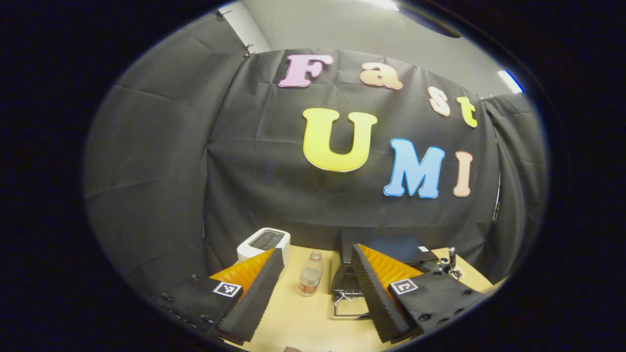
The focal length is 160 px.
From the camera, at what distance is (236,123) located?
2.312 feet

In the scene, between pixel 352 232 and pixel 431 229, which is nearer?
pixel 352 232

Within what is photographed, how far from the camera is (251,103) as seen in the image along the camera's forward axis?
0.70 meters

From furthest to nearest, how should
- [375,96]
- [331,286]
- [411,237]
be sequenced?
[375,96] > [411,237] > [331,286]

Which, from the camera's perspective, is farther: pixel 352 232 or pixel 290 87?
pixel 290 87

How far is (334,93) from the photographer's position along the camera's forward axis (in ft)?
2.22

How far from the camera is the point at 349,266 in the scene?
0.37 meters

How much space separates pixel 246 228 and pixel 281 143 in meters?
0.55

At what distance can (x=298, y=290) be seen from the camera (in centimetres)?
39.7

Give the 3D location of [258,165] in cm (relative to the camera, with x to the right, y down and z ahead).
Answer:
(-26.4, -8.2, 71.9)

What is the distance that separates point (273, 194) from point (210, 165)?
0.39 m

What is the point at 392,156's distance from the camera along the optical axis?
684 millimetres

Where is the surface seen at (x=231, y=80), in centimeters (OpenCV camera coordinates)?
(-50.3, -68.8, 66.5)

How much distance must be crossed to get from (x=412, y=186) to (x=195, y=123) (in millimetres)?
1123

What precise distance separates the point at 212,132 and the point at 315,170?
61.2 centimetres

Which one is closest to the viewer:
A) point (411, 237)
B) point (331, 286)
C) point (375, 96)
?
point (331, 286)

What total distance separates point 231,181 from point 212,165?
152 millimetres

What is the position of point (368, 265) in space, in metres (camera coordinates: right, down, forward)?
(0.042, 0.075, 0.099)

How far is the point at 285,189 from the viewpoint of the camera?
0.73 meters

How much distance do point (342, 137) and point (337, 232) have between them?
1.723 feet

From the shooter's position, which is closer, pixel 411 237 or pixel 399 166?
pixel 411 237

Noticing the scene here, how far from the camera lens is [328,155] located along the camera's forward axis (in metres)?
0.69

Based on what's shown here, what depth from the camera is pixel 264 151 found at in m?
0.71
